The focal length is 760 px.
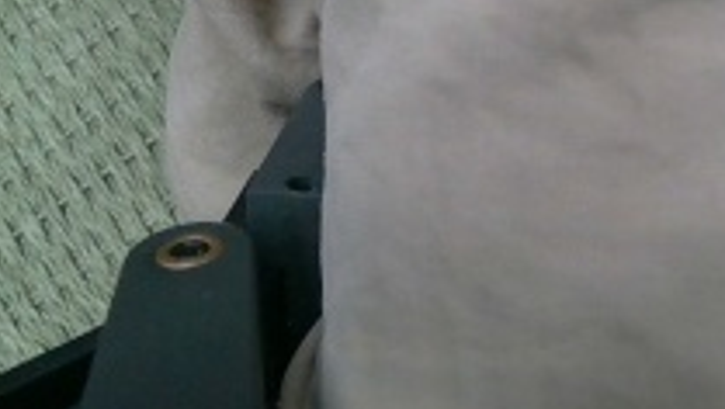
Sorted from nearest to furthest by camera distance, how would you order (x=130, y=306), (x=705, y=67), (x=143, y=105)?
(x=705, y=67) < (x=130, y=306) < (x=143, y=105)

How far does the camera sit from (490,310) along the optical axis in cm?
6.1

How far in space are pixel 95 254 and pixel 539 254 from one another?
281 mm

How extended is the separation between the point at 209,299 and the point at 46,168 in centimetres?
26.8

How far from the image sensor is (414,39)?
63 mm

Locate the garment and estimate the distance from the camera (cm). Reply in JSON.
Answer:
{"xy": [626, 112], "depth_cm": 5.6}

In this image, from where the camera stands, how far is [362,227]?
2.65 inches

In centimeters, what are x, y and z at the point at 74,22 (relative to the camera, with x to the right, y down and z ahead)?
(-11.6, -7.5, 32.5)

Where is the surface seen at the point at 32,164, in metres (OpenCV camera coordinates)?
(-0.128, -0.017, 0.323)

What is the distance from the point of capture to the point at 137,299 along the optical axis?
0.253 feet

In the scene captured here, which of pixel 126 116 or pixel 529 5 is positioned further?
pixel 126 116

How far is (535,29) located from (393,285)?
0.03m

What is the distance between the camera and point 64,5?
327 millimetres

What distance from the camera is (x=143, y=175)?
0.31 m

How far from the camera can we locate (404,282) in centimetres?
6.5

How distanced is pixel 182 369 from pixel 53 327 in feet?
0.88

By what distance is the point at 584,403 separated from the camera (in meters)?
0.06

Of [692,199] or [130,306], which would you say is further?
[130,306]
